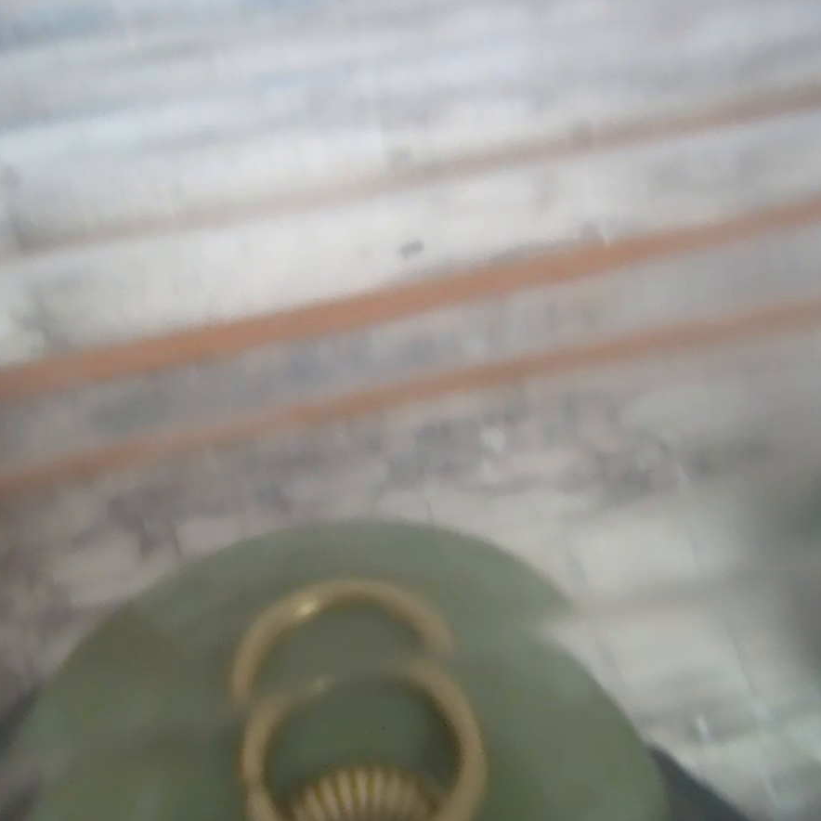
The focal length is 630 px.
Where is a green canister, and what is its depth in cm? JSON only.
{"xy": [323, 742], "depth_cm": 6.6}
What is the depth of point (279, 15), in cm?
28.0
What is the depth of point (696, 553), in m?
0.173
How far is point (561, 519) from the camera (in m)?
0.177
